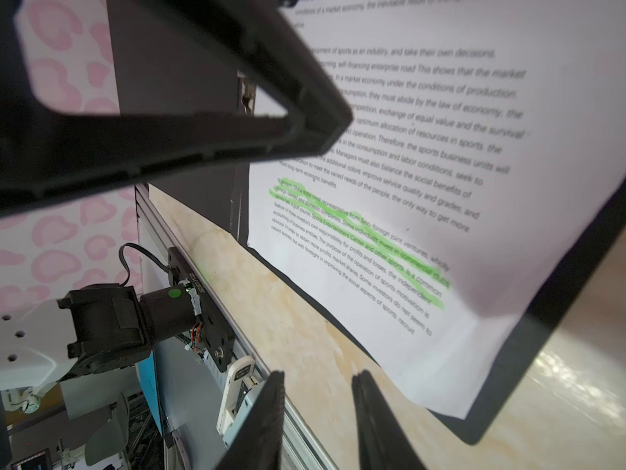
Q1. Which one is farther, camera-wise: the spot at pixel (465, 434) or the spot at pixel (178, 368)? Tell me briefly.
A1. I'd go with the spot at pixel (178, 368).

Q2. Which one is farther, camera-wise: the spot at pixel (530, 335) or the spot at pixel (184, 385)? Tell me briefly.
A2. I'd go with the spot at pixel (184, 385).

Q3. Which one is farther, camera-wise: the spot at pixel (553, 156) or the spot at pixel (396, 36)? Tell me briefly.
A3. I'd go with the spot at pixel (396, 36).

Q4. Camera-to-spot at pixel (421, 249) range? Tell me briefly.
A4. Close to 13.6 cm.

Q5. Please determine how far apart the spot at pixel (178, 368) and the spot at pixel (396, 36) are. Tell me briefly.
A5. approx 58.7 cm

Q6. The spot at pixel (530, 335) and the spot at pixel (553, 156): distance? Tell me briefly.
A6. 6.9 cm or so.

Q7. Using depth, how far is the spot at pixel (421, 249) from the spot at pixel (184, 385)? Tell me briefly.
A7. Straight line: 54.0 cm.

